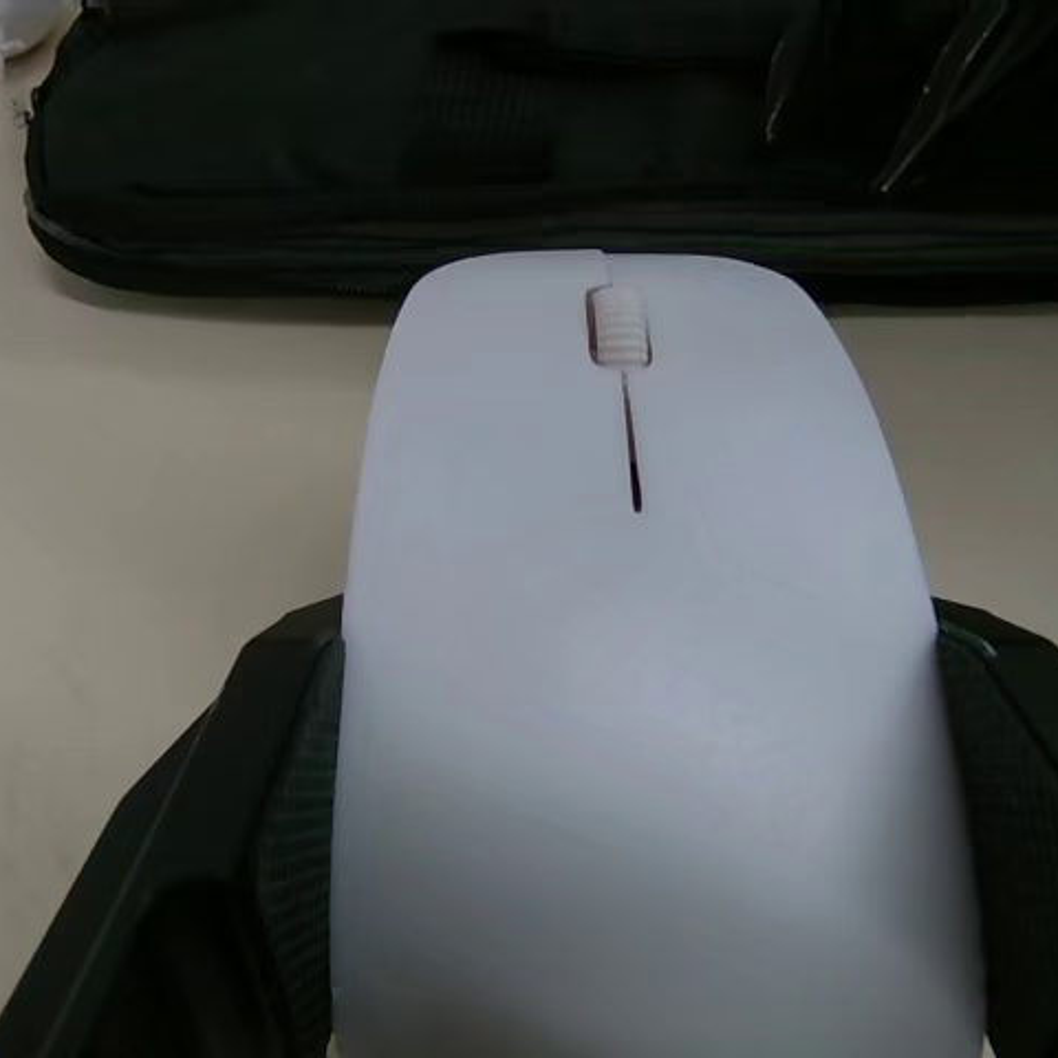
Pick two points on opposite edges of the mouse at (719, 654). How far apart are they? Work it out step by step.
Actual size ≈ 5.3 cm
Edge pixels: (347, 654), (933, 654)
Size in pixels = 933 - 347 = 586 px
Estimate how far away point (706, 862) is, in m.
0.068
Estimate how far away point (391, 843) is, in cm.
7.1
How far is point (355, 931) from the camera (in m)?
0.070
